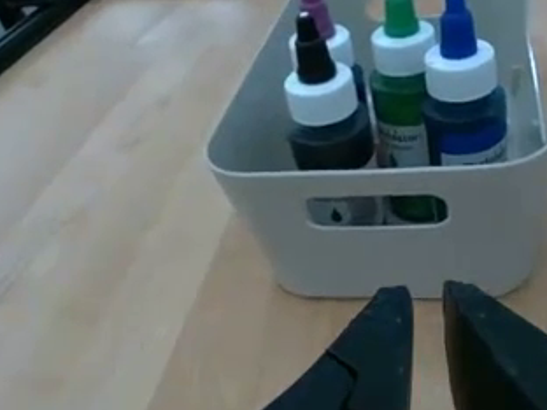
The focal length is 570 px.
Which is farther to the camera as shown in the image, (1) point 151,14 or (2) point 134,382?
(1) point 151,14

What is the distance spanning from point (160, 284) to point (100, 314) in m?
0.03

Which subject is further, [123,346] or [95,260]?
[95,260]

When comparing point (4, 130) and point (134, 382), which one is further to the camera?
point (4, 130)

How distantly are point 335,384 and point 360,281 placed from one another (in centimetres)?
18.3

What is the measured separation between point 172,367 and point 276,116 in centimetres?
12.5

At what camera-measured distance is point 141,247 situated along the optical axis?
1.075ft

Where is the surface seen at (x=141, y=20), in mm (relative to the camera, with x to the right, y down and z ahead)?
(-132, -189, 608)

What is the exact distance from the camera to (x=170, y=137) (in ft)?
1.35

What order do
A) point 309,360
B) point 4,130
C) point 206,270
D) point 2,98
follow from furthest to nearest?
point 2,98 → point 4,130 → point 206,270 → point 309,360

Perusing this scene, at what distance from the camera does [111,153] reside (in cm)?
41.5

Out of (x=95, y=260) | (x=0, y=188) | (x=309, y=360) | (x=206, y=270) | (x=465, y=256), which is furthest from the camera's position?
(x=0, y=188)

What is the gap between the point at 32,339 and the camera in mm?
295

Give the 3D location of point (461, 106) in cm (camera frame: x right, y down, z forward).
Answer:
(7.0, -3.7, 20.4)

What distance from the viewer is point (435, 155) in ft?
0.72

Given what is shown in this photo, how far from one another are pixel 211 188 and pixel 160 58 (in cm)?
21.4

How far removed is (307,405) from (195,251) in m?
0.25

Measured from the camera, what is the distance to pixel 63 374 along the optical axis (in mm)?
272

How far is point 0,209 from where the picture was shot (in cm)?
39.6

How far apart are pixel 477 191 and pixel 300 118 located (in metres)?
0.07

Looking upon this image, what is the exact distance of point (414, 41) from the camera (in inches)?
8.62

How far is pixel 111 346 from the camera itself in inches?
10.92

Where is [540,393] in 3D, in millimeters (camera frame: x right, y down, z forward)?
(30, 21, 60)
